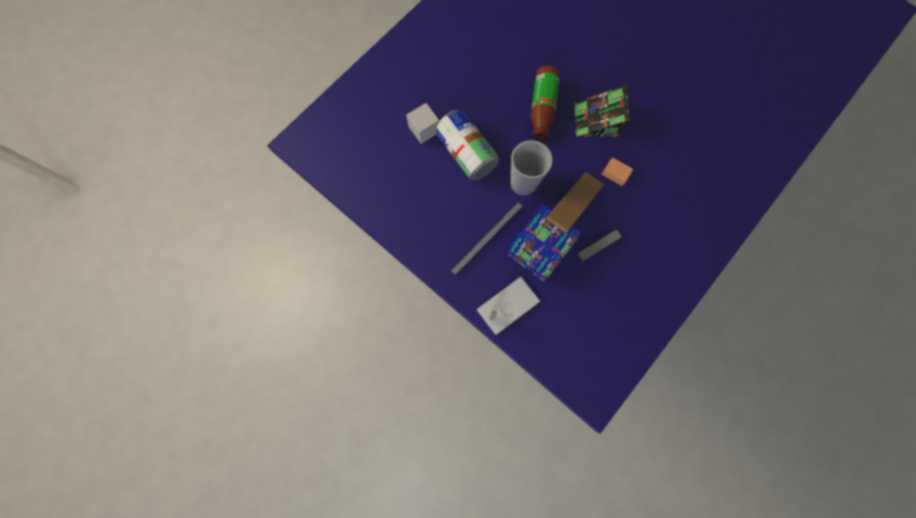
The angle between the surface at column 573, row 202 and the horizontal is 24 degrees.
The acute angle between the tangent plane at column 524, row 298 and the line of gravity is 90 degrees.
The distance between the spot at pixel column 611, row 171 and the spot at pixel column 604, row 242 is 5.5 inches.
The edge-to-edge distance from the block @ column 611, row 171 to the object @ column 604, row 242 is 3.7 inches.
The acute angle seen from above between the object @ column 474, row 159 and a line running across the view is 56 degrees.
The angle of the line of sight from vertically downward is 14 degrees.
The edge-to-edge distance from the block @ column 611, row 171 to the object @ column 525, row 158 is 4.9 inches.
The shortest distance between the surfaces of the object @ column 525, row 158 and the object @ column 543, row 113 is 2.4 inches.
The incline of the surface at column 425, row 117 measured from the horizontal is 0 degrees.
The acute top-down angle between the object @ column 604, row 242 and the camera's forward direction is 59 degrees.
